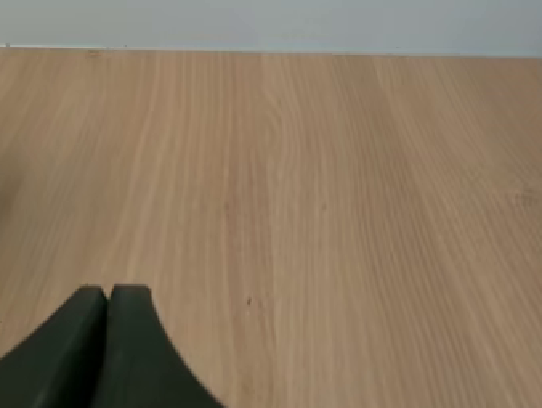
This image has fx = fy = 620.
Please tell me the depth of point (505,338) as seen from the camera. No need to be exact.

Close to 284 mm.

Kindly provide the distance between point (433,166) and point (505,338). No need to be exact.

Best guess: 121 mm.

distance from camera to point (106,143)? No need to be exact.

It's 371 mm away.

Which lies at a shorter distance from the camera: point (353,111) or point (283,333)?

The closer one is point (283,333).

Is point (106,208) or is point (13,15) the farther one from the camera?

That's point (13,15).

